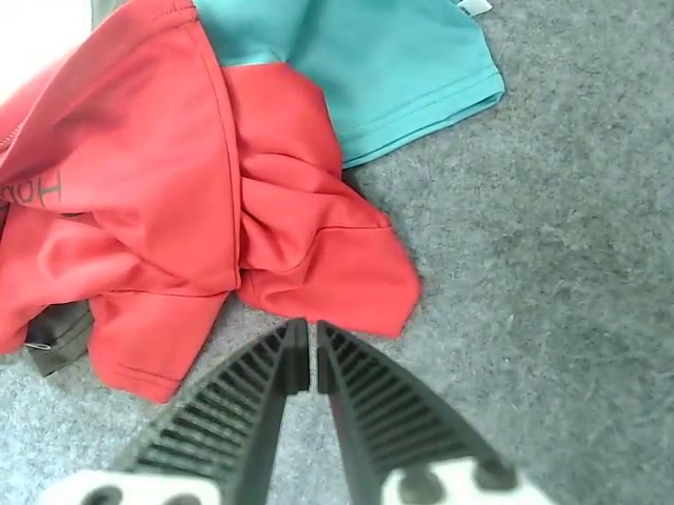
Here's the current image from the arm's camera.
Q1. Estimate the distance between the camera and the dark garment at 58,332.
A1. 28.4 cm

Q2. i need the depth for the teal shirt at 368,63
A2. 29.2 cm

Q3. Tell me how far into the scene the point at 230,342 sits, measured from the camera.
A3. 29.5 cm

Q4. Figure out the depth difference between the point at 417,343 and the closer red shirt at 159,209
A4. 5.3 cm

